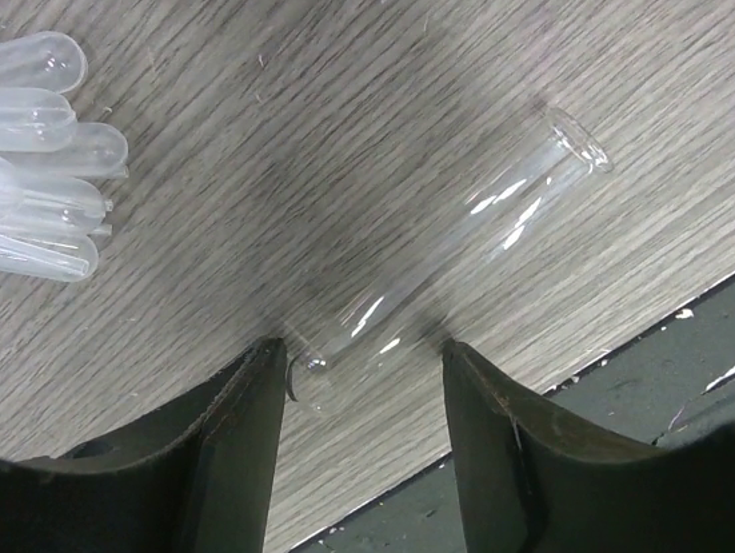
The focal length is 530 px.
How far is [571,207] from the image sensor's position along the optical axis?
0.136 m

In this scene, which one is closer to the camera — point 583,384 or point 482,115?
point 482,115

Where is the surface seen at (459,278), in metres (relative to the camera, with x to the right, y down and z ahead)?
(0.025, 0.001, 0.144)

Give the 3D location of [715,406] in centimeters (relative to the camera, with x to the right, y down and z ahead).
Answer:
(11.3, 4.2, 16.5)

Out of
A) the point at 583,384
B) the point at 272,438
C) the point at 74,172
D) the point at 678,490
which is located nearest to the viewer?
the point at 678,490

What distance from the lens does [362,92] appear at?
0.402ft

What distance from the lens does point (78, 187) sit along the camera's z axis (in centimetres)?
10.6

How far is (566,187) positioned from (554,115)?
19 mm

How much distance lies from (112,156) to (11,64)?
2.6 cm

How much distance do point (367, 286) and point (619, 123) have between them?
75 mm

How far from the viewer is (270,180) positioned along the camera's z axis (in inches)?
5.15

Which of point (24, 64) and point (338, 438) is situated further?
point (338, 438)

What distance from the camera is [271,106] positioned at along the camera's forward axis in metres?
0.123

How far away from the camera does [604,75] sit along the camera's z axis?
122mm

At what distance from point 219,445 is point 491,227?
0.286 feet

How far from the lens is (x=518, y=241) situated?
5.49 inches

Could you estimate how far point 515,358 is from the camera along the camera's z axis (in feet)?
0.510

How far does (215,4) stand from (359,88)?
3.6 centimetres

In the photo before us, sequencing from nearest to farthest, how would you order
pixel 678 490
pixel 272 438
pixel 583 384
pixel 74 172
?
pixel 678 490 → pixel 74 172 → pixel 272 438 → pixel 583 384

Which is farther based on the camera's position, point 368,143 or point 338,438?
point 338,438

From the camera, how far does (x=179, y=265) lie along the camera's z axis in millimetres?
140

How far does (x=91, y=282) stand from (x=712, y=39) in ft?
0.542

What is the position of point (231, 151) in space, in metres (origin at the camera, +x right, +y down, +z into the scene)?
(-0.033, -0.030, 0.128)
